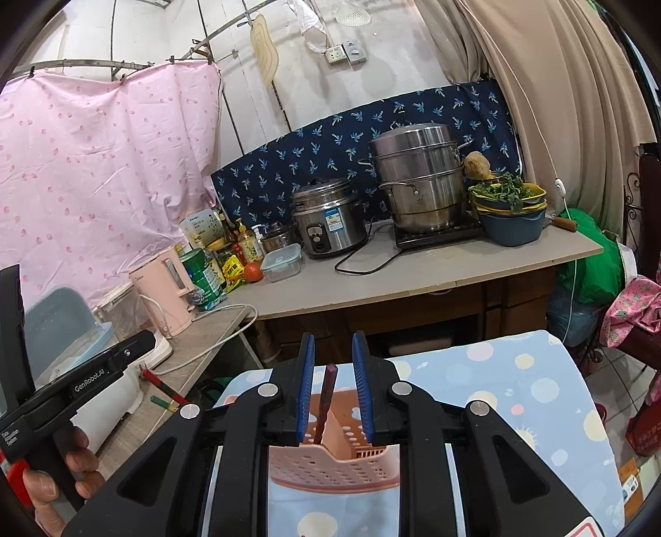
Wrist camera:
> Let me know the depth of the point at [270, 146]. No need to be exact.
1038 mm
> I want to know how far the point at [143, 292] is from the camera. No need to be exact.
600 mm
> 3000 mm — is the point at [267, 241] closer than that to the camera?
yes
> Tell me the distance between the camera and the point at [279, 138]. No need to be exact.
1013 mm
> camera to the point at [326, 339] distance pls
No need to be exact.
850 mm
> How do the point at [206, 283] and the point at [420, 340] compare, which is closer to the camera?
the point at [206, 283]
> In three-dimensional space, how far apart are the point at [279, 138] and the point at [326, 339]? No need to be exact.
879 mm
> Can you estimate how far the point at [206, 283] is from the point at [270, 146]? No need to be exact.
677 mm
